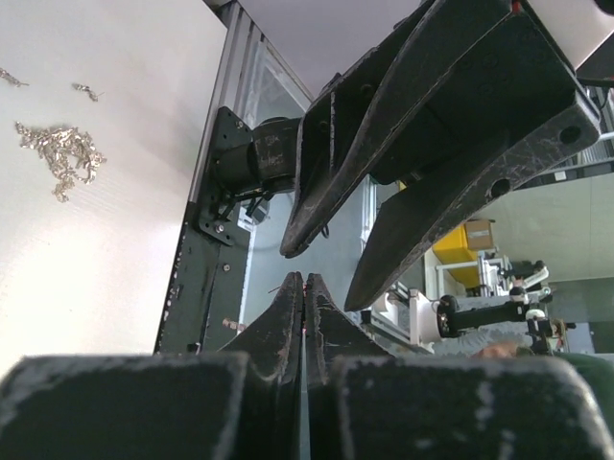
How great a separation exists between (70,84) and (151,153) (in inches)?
4.18

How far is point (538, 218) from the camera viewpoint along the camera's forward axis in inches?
166.76

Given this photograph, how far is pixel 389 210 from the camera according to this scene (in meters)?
0.211

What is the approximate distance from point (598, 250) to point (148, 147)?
16.686 feet

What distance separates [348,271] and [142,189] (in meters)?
0.519

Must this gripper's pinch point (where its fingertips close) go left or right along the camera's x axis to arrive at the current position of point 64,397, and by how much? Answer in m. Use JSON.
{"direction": "left", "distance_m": 0.018}

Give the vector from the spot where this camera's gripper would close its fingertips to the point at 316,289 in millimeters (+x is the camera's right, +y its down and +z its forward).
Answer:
(3, -1, -29)

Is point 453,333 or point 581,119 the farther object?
point 453,333

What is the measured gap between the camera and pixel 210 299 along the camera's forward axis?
1.706 ft

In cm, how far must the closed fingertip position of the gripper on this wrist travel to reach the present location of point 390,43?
10.4

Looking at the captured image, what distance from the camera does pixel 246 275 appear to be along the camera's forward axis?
0.585 metres

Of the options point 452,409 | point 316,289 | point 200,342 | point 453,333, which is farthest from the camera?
point 453,333

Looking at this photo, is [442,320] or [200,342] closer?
[200,342]

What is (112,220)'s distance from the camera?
42.6 cm

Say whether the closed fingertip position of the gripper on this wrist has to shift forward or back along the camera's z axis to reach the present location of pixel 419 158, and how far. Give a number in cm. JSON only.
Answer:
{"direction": "forward", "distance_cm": 5.5}

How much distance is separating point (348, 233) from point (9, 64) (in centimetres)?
67.5

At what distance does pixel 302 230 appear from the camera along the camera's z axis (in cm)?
16.2

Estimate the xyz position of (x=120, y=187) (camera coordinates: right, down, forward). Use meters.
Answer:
(-0.199, -0.046, 0.440)

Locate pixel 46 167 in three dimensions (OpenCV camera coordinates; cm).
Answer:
(-23.9, -5.8, 37.6)

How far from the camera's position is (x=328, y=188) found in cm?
16.1

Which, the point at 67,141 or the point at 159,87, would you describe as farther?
the point at 159,87

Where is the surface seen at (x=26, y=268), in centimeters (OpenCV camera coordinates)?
(-23.8, 3.3, 34.8)

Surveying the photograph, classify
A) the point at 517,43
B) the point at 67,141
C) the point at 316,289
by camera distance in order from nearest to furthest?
1. the point at 316,289
2. the point at 517,43
3. the point at 67,141

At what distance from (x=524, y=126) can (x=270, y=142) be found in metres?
0.357

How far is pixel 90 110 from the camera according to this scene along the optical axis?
16.73 inches

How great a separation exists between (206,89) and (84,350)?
379mm

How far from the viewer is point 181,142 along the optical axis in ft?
1.740
